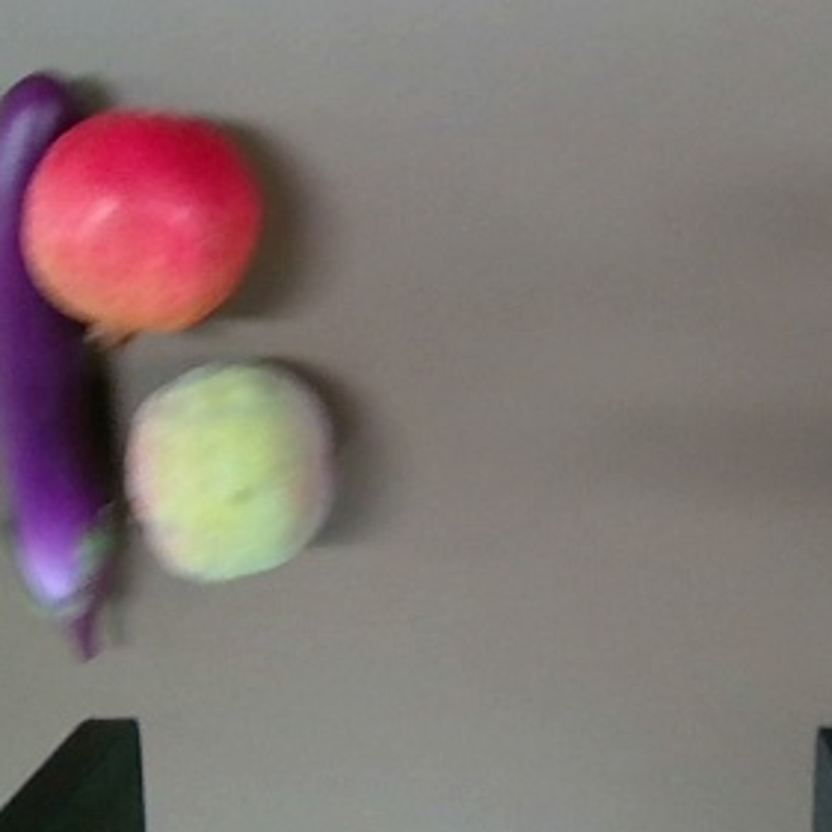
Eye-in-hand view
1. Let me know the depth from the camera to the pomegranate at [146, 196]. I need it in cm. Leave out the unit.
37.5
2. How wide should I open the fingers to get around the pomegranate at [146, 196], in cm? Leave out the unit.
7.8
